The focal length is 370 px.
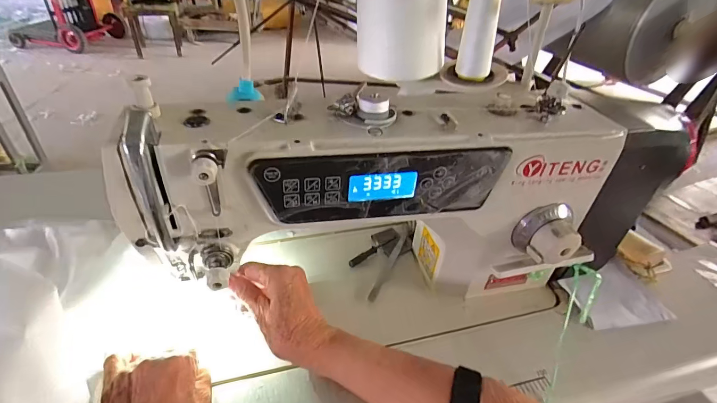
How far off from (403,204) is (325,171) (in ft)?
0.259

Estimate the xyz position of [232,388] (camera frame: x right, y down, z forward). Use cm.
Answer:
(-11.4, 16.9, 33.6)

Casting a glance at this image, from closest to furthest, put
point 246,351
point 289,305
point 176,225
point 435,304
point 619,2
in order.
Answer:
point 176,225 → point 289,305 → point 246,351 → point 435,304 → point 619,2

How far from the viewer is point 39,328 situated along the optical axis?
0.283 meters

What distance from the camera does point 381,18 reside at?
601 mm

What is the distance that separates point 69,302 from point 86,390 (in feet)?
0.240

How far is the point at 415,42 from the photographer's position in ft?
2.008

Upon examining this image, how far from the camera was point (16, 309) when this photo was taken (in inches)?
11.13

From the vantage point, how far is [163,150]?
251 millimetres

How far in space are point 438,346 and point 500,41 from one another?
89.0cm

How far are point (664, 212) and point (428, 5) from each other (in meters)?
0.917

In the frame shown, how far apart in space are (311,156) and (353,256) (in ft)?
0.738

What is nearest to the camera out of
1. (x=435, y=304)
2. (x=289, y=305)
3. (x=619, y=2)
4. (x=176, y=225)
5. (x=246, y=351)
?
(x=176, y=225)

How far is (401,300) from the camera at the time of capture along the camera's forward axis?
1.422 ft

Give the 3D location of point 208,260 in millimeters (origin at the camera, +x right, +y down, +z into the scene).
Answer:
(-120, 47, 297)

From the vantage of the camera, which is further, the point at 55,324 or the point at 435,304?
the point at 435,304

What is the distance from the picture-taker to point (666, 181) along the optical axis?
39.1cm

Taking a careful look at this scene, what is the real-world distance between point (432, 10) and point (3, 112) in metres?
1.843

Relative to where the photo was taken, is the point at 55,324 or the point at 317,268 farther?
the point at 317,268

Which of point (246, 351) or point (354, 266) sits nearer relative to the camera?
point (246, 351)

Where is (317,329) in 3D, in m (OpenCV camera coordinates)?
(-0.037, 0.115, 0.334)

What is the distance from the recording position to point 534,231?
0.372m

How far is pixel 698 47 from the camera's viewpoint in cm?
141.3
